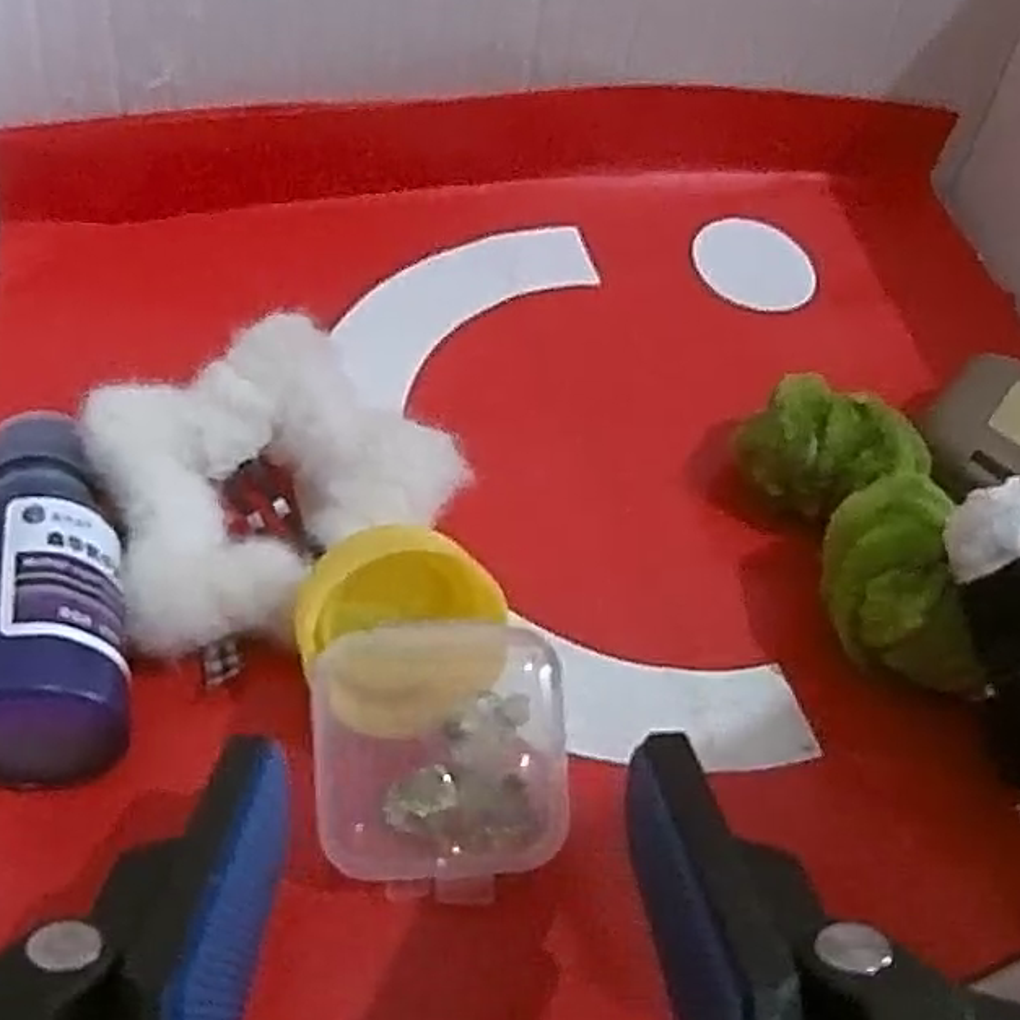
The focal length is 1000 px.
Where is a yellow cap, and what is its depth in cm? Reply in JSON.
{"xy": [386, 573], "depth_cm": 13.9}
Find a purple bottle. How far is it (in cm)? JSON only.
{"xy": [33, 602], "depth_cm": 12.6}
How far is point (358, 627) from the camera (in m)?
0.141
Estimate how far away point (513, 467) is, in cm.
18.7
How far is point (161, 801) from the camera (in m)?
0.138
